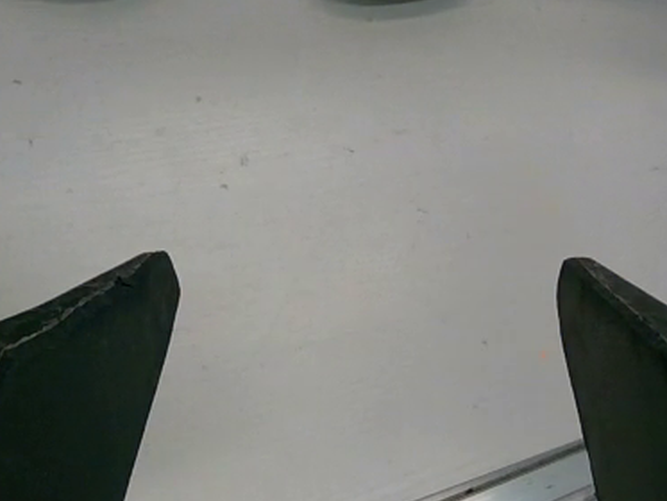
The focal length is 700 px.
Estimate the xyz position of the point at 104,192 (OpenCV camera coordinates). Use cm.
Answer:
(-12.0, -3.1, 37.8)

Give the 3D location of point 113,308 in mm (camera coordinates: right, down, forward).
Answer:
(-37, 10, 124)

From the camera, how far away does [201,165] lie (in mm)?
397

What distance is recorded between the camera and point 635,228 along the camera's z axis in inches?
18.65

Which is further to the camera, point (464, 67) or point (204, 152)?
point (464, 67)

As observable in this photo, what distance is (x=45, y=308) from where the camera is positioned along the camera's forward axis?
115 mm

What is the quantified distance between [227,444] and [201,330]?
58 millimetres

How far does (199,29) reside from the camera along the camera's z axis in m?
0.421

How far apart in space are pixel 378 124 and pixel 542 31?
0.165m

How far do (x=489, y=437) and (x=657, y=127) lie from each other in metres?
0.273

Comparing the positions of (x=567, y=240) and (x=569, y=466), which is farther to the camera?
(x=567, y=240)

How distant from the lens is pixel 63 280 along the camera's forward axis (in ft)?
1.182

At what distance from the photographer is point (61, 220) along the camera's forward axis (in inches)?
14.48

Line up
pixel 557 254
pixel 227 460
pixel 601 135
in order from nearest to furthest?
pixel 227 460
pixel 557 254
pixel 601 135

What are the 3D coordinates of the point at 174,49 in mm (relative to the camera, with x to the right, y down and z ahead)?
(-94, -119, 413)

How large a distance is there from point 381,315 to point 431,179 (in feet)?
0.312

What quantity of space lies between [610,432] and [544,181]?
370 millimetres

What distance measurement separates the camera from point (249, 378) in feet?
1.221

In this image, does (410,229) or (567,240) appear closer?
(410,229)

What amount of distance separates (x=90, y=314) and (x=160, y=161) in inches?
11.31

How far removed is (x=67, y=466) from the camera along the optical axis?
10.9cm

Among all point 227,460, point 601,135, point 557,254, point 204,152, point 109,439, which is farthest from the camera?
point 601,135

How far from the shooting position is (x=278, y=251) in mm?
396
